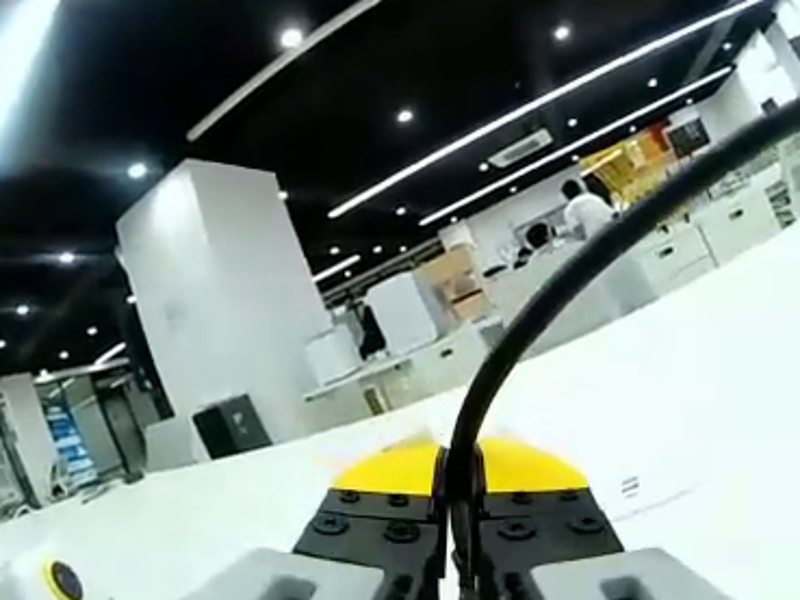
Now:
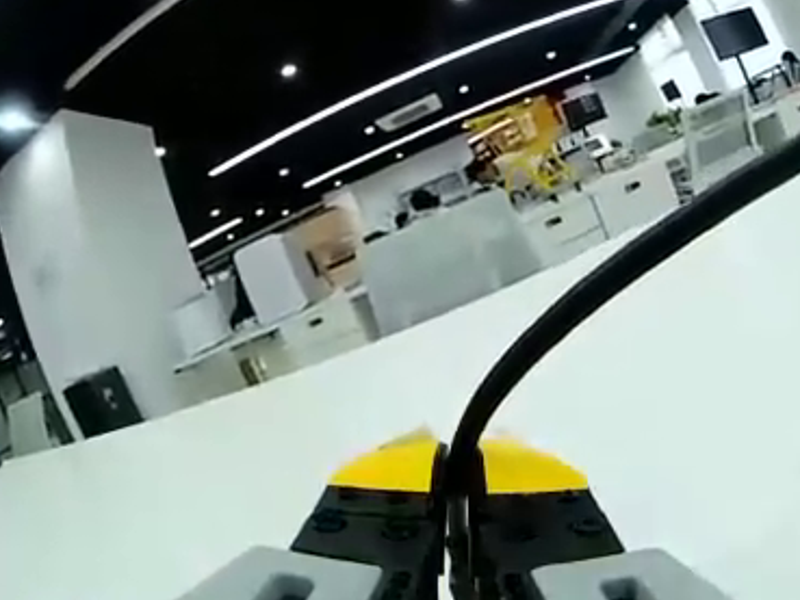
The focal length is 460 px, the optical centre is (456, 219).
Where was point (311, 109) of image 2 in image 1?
[424, 151]
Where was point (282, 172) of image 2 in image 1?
[400, 211]
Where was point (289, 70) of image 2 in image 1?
[405, 116]
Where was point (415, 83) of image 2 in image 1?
[524, 120]
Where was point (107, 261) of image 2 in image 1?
[239, 298]
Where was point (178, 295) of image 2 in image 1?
[311, 329]
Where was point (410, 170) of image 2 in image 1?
[524, 203]
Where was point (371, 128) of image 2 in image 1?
[485, 165]
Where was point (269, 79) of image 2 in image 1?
[386, 125]
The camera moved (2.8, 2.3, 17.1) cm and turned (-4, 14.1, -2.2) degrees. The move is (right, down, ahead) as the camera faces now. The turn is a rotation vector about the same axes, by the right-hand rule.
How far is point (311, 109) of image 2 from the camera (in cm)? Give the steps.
Match in image 1: (424, 151)
Lens distortion: too large to triangulate
Depth ≈ 466.0 cm
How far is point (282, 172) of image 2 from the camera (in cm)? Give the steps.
Match in image 1: (400, 211)
Lens distortion: too large to triangulate
Depth ≈ 475.3 cm
